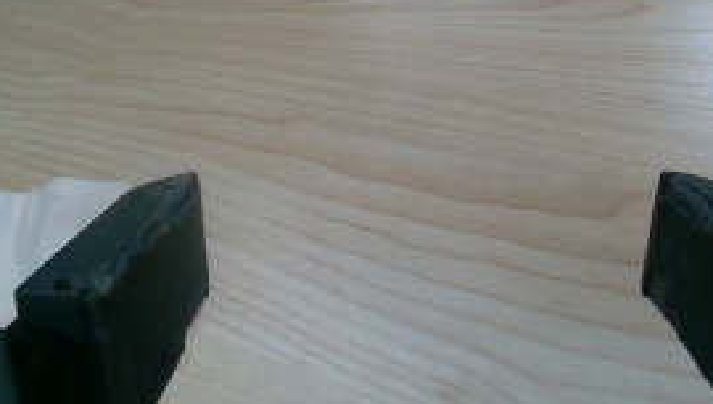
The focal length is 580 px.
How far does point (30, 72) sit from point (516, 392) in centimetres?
30.1

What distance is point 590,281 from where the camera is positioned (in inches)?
6.19

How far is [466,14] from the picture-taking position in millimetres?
248

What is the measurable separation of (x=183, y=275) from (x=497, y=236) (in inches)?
4.33

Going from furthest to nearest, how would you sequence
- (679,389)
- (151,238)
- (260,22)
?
(260,22) → (679,389) → (151,238)

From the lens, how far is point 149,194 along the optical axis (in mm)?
90

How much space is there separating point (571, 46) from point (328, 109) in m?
0.099

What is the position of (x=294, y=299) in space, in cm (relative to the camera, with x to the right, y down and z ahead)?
(-1.9, 3.0, 17.9)

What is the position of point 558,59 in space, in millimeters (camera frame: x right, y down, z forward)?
(78, -55, 215)

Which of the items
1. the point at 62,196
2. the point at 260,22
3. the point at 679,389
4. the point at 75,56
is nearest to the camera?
the point at 679,389

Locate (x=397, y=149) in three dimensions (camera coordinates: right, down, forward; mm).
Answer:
(15, -19, 208)

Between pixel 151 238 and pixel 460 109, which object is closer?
pixel 151 238

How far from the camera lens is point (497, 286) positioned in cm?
16.4

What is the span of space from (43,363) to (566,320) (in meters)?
0.126

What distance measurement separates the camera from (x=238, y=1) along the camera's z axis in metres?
0.306

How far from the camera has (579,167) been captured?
0.181 meters

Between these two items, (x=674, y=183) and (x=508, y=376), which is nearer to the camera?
(x=674, y=183)

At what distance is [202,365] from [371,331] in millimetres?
52

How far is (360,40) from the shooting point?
10.04 inches

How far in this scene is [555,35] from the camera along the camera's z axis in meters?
0.224

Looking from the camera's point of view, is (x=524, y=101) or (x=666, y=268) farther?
(x=524, y=101)

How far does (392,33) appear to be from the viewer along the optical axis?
9.95 inches
